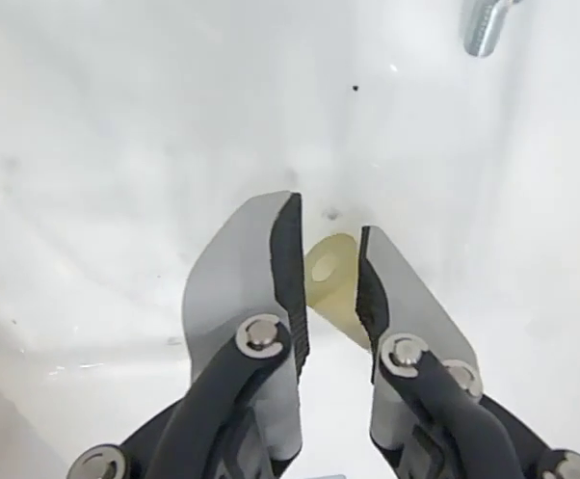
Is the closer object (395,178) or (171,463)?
(171,463)

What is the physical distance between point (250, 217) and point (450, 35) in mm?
66

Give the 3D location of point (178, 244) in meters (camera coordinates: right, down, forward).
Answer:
(-0.035, 0.002, 0.150)

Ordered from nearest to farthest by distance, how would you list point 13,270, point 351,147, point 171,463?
point 171,463
point 351,147
point 13,270

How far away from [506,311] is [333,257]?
77mm

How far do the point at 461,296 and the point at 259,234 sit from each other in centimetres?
8.9

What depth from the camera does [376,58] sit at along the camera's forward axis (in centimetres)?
11.1

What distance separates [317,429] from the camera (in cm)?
22.5

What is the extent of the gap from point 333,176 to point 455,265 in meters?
0.056

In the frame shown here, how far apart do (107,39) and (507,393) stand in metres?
0.211

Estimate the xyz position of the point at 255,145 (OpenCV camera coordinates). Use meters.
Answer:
(-0.009, -0.026, 0.127)

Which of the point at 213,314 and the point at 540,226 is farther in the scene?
the point at 540,226

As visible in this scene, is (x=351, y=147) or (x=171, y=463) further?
(x=351, y=147)

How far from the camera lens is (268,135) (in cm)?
12.5

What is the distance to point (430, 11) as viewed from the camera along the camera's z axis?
0.104 m

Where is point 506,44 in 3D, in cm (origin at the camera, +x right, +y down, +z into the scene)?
(5.3, -4.8, 10.8)

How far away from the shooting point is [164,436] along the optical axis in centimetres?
7.7

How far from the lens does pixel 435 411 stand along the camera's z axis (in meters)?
0.078

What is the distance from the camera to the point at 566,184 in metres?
0.133

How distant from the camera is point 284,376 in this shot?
91 millimetres

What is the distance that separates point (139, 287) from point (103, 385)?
63 mm

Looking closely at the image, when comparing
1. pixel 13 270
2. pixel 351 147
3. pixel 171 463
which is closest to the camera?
pixel 171 463

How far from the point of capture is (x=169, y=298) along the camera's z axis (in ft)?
0.544
